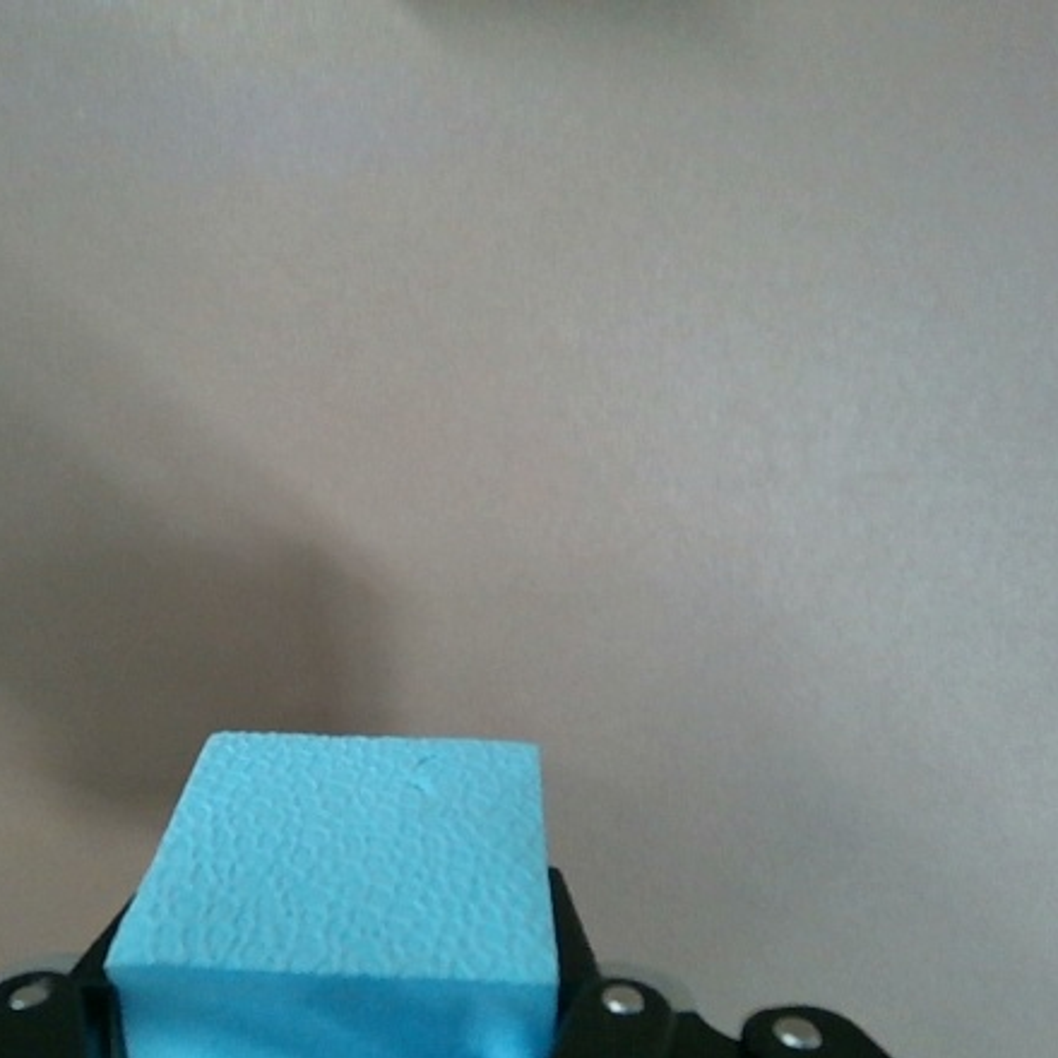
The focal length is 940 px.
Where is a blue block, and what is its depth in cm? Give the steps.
Location: (337, 963)
Edge pixels: (114, 943), (554, 943)
Apparent span = 554 - 114 = 440 px
Real span ~ 5.7 cm
Distance from the camera = focal length * real span / apparent span = 940 * 5.7 / 440 = 12.2 cm
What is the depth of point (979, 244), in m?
0.19
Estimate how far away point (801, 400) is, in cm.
20.1
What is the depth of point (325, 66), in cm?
17.9
